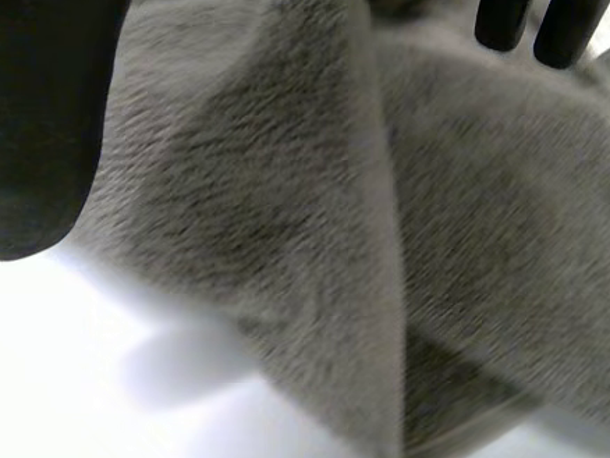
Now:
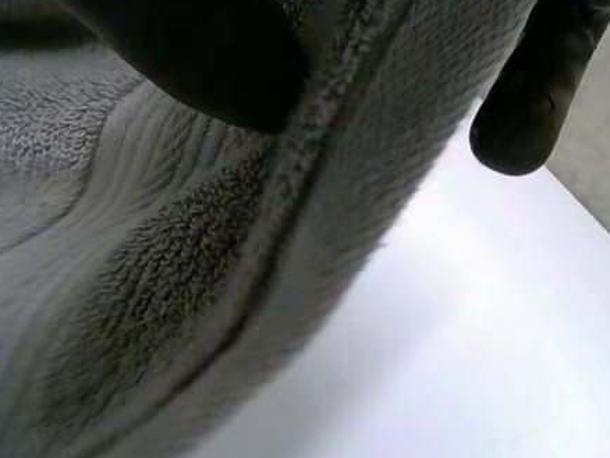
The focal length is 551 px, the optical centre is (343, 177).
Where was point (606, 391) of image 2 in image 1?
out of view
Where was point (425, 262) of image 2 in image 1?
out of view
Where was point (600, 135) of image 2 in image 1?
out of view
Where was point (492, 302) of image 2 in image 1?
out of view
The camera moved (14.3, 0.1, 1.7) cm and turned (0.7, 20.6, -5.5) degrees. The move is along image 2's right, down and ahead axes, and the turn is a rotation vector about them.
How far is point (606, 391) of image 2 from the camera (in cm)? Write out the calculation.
In image 1: out of view, so can't triangulate
Estimated depth ≈ 41.8 cm
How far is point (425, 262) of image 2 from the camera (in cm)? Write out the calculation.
In image 1: out of view, so can't triangulate
Estimated depth ≈ 43.2 cm
